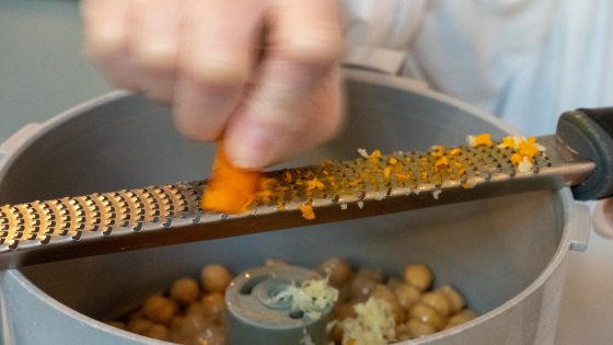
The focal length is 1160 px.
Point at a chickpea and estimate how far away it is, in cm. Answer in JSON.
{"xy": [427, 315], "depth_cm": 48.9}
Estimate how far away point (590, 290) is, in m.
0.50
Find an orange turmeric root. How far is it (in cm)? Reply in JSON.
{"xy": [229, 186], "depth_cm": 37.5}
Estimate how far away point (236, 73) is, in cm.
32.7
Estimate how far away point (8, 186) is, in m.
0.42
